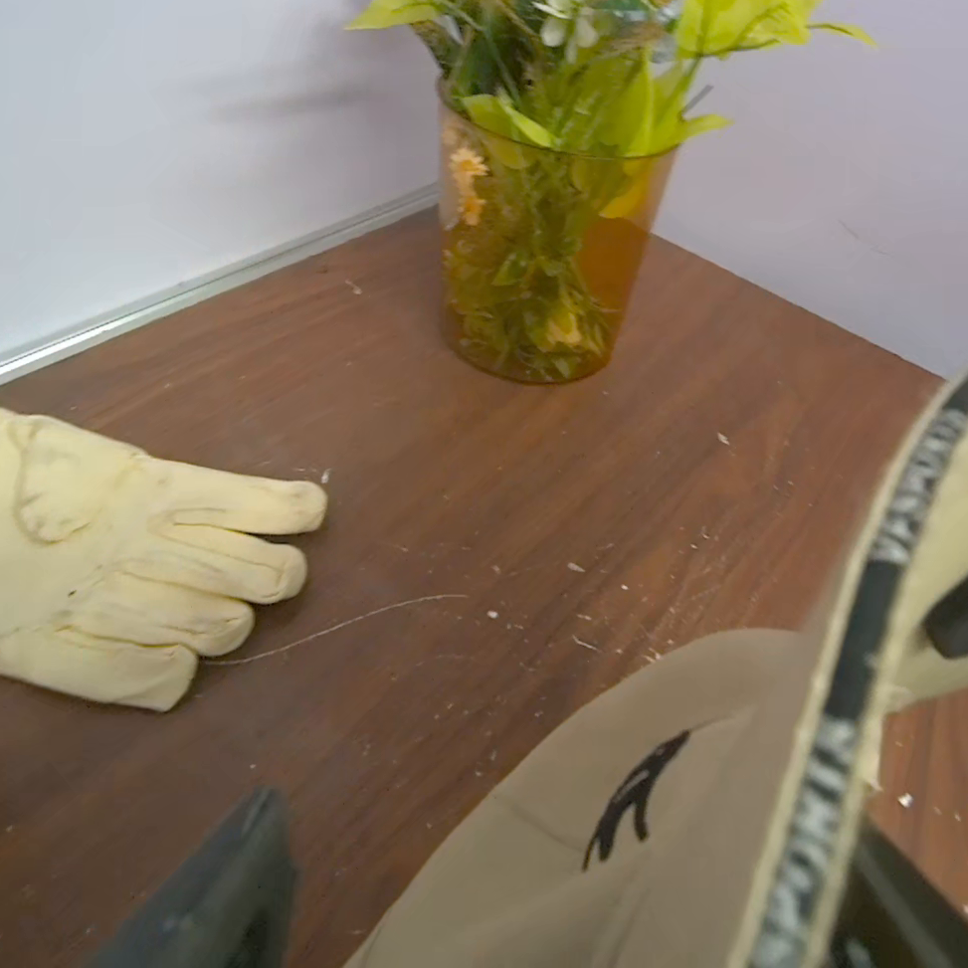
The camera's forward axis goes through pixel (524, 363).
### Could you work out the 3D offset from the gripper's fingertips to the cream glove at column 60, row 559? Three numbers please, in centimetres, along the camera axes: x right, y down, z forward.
(-23.3, 1.3, 23.7)

